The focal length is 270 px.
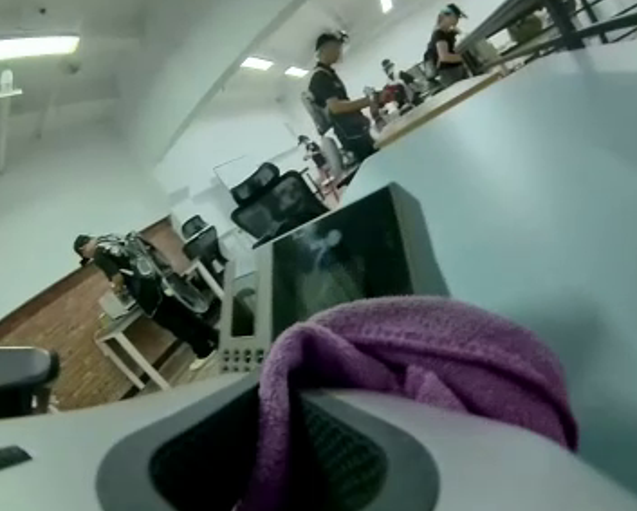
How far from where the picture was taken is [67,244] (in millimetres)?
2134

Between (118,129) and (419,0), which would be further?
(419,0)

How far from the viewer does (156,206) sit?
313.8 cm

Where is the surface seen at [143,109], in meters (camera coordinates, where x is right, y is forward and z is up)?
(-2.155, 2.679, 1.847)

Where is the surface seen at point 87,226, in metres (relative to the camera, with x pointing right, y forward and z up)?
(-2.549, 2.348, 0.293)

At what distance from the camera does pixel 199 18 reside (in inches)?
77.14

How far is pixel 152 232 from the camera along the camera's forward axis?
308.4cm

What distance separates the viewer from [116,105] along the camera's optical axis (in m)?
2.712

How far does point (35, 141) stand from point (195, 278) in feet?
8.554

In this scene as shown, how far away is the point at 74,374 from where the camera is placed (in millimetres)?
1885

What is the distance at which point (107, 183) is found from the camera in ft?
8.671

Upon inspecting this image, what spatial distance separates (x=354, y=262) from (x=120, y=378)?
319.6 cm

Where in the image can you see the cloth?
(415, 351)

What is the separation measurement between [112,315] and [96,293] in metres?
0.460

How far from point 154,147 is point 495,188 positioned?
3.781m

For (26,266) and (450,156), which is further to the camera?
(26,266)

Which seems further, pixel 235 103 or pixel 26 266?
pixel 235 103

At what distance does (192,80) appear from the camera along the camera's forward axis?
7.742 feet
